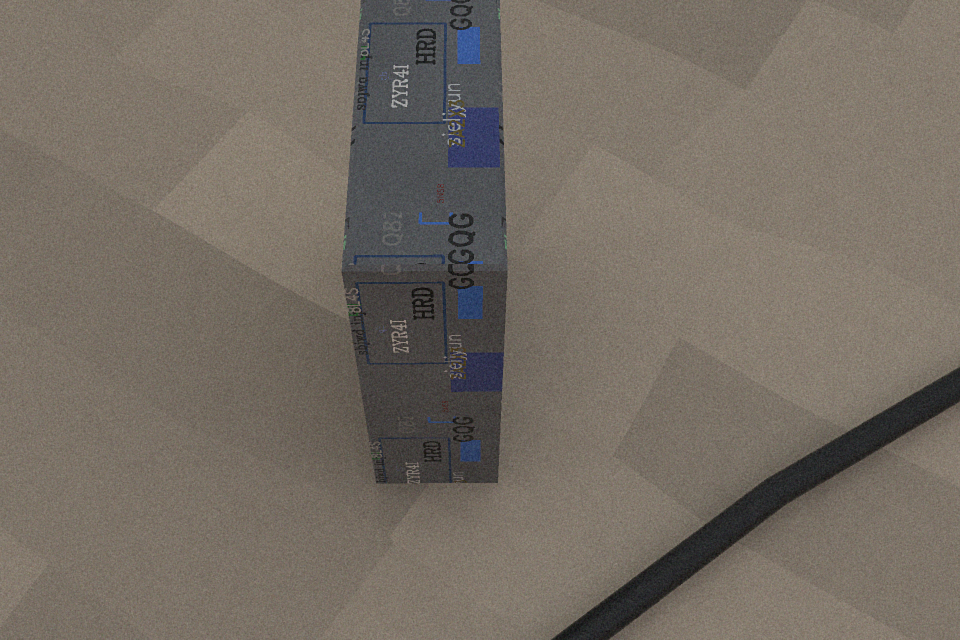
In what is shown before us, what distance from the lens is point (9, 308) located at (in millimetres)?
274

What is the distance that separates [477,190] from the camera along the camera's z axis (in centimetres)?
19.0

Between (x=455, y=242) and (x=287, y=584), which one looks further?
(x=287, y=584)

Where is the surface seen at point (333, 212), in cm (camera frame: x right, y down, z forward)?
(-3.8, -2.8, 29.1)

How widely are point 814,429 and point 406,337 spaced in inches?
4.27

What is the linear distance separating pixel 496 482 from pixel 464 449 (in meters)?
0.02

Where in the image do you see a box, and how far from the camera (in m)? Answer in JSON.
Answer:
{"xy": [428, 238], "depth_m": 0.185}

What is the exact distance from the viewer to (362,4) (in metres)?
0.22

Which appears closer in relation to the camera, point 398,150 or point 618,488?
point 398,150

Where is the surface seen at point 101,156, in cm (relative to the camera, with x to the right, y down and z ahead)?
(-10.1, -4.3, 30.1)

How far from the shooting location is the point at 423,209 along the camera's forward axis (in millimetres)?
188

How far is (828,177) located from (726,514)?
107mm

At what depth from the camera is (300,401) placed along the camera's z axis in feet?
0.85

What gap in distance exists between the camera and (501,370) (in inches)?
8.19

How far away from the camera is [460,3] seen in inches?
8.50

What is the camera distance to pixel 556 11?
33.3 centimetres

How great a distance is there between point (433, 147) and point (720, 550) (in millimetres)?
105

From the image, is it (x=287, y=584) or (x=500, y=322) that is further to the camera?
(x=287, y=584)
